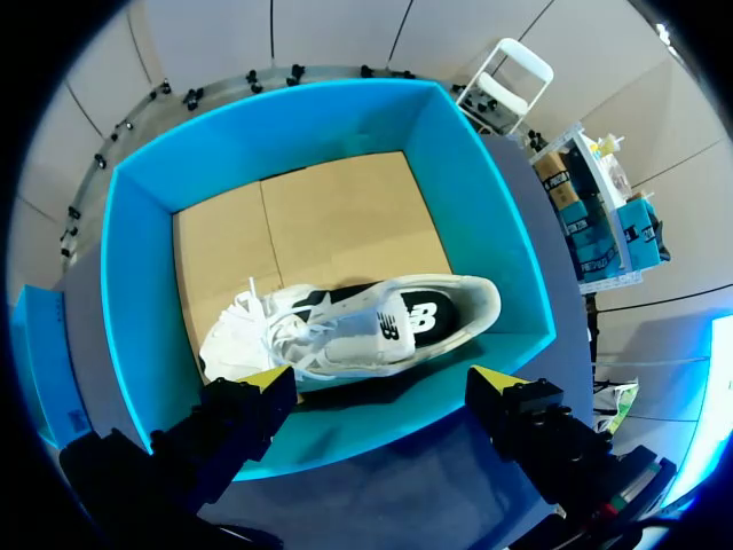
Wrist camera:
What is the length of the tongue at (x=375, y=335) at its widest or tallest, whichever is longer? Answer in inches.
Approx. 2.6 inches
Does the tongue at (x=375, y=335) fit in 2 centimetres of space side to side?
No
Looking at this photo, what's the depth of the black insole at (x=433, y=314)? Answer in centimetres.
Approx. 25.1 centimetres
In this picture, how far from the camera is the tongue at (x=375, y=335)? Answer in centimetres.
Approx. 17.9 centimetres
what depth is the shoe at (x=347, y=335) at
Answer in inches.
Approx. 7.1 inches
